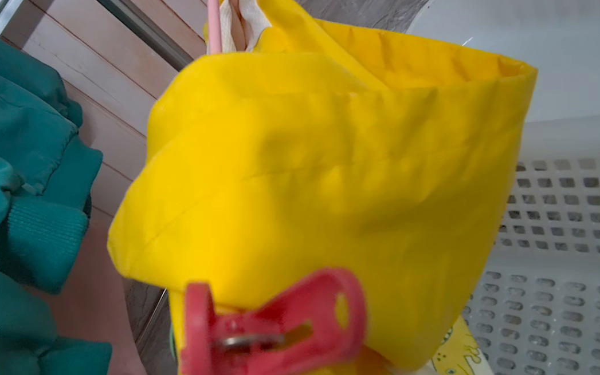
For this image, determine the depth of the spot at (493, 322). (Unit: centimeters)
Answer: Close to 30 cm.
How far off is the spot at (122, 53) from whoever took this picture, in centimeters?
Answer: Somewhere near 60 cm.
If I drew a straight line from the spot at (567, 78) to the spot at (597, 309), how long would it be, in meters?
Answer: Looks like 0.18 m.
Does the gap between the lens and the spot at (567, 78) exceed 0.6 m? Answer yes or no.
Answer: No
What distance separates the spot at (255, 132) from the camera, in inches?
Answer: Roughly 4 in from the viewpoint.
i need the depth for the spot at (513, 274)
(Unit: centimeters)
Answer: That's 31 cm.
